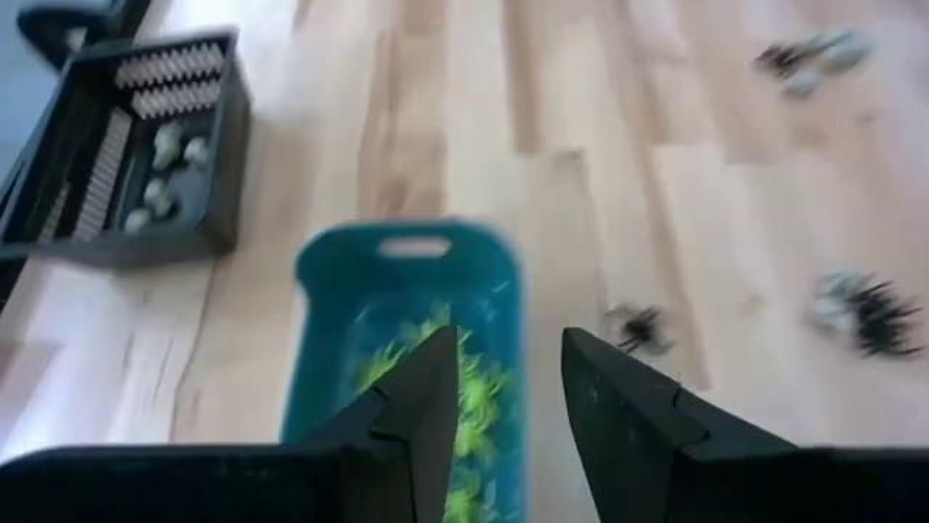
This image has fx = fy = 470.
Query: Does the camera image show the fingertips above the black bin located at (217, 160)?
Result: No.
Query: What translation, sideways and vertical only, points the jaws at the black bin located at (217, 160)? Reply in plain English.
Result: 153 mm to the left and 21 mm up to line up with the black bin located at (217, 160).
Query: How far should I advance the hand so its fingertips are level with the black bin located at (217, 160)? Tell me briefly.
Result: 171 mm or so.
